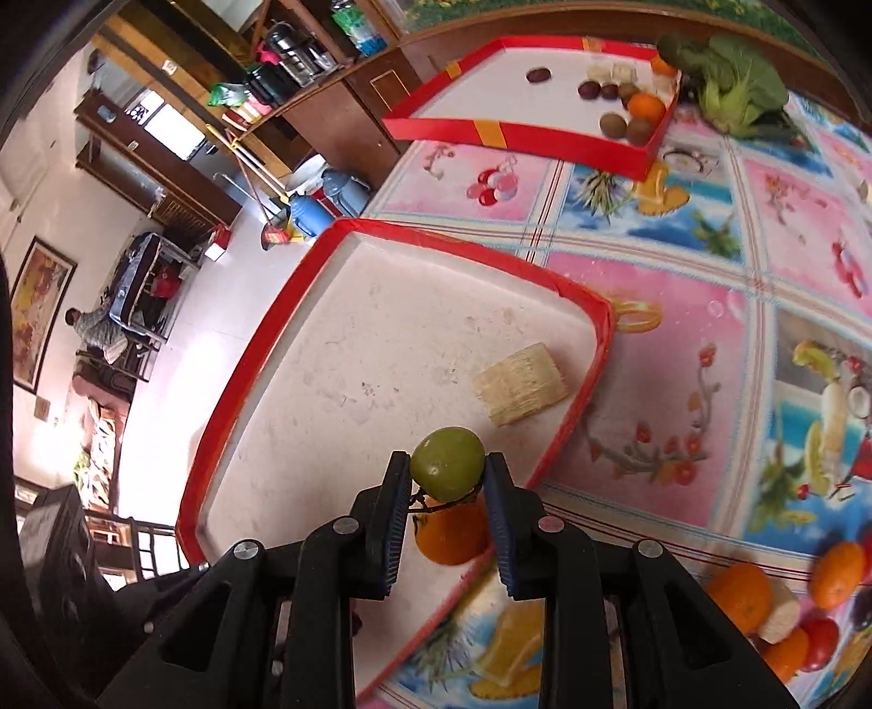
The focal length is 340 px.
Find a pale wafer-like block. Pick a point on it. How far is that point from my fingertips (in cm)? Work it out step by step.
Where the fingertips would meet: at (447, 467), depth ≈ 12.9 cm
Pale wafer-like block: at (519, 390), depth ≈ 14.4 cm
Ahead = object depth - fingertip depth = 14.4 - 12.9 = 1.5 cm
Right of the fingertips ≈ 3.1 cm
Down from the fingertips ≈ -3.0 cm
Straight-line distance = sqrt(ahead^2 + right^2 + down^2) = sqrt(1.5^2 + 3.1^2 + (-3.0)^2) = 4.6 cm
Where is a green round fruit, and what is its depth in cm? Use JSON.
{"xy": [448, 464], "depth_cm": 11.5}
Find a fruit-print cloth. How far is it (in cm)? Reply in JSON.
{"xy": [682, 349], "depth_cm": 13.9}
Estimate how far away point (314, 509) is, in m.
0.184
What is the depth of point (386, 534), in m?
0.078
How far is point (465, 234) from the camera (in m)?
0.219
